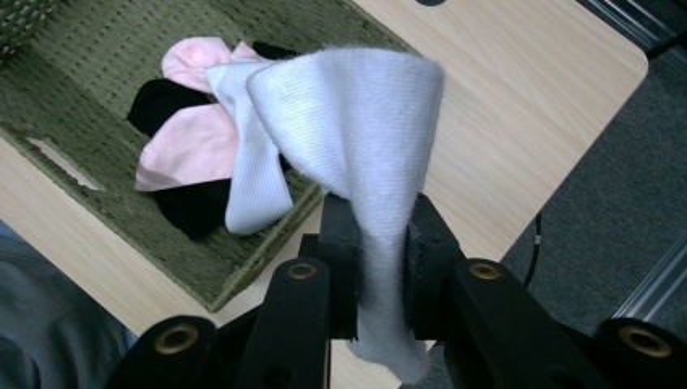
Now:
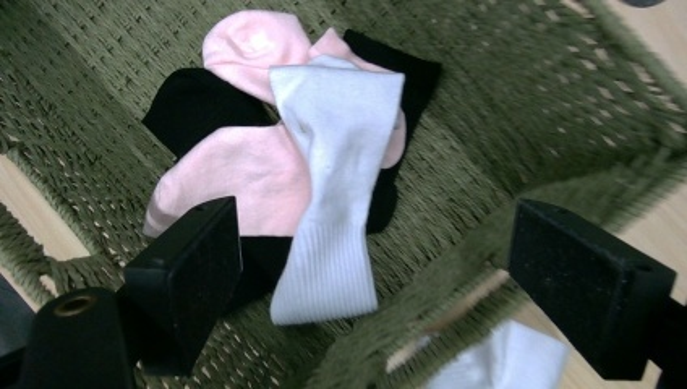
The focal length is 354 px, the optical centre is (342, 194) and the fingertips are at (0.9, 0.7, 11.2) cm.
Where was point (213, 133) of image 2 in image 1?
[174, 114]
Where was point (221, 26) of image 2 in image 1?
[172, 50]
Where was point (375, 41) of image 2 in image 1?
[273, 46]
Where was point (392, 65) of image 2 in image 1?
[283, 57]
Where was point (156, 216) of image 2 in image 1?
[143, 173]
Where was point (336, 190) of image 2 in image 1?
[254, 132]
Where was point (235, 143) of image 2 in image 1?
[189, 118]
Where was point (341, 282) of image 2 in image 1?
[267, 192]
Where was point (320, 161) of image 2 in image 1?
[240, 116]
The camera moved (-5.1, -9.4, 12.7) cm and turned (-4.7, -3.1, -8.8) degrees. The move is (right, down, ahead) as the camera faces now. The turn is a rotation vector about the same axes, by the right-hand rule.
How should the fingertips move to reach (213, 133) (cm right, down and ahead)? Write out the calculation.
Same point in image 1: (174, 114)
Lens distortion: small
Corrected for the turn = (174, 114) rotated by (4.7, 3.1, 8.8) degrees = (209, 62)
Parallax in y = 62 − 133 = -71 px
Pixels from centre = 62 − 194 = -132 px
Depth = (focal length × move down − pixels from centre × move ahead) ÷ parallax = (354 × (-9.4) − (-132) × 12.7) ÷ (-71) = (-3327.6 − (-1676.4)) ÷ (-71) = -1651.2 ÷ (-71) = 23.3 cm
Right of the camera = (x − centre x) × depth ÷ focal length = (213 − 342) × 23.3 ÷ 354 = -8.5 cm
Down from the camera = (y − centre y) × depth ÷ focal length = (133 − 194) × 23.3 ÷ 354 = -4.0 cm
From the fingertips = (right, down, depth) − fingertips = (-8.5, -4.0, 23.3) − (0.9, 0.7, 11.2) = (-9.4, -4.7, 12.1) cm
Between the fingers? no
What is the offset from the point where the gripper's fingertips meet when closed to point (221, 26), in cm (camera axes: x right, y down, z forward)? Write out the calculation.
Same point in image 1: (172, 50)
Lens distortion: small
Corrected for the turn = (172, 50) rotated by (4.7, 3.1, 8.8) degrees = (215, -5)
Parallax in y = -5 − 26 = -31 px
Pixels from centre = -5 − 194 = -199 px
Depth = (focal length × move down − pixels from centre × move ahead) ÷ parallax = (354 × (-9.4) − (-199) × 12.7) ÷ (-31) = (-3327.6 − (-2527.3)) ÷ (-31) = -800.3 ÷ (-31) = 25.8 cm
Right of the camera ≈ -9.0 cm
Down from the camera ≈ -12.3 cm
From the fingertips = (right, down, depth) − fingertips = (-9.0, -12.3, 25.8) − (0.9, 0.7, 11.2) = (-9.9, -13.0, 14.6) cm
Between the fingers? no
